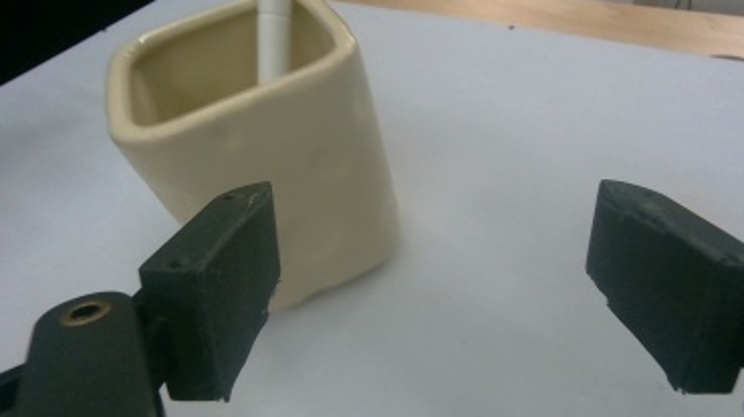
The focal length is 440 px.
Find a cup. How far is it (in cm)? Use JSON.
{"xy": [212, 133], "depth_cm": 12.8}
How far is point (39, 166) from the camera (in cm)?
31.4
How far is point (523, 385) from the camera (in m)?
0.17
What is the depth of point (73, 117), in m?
0.35
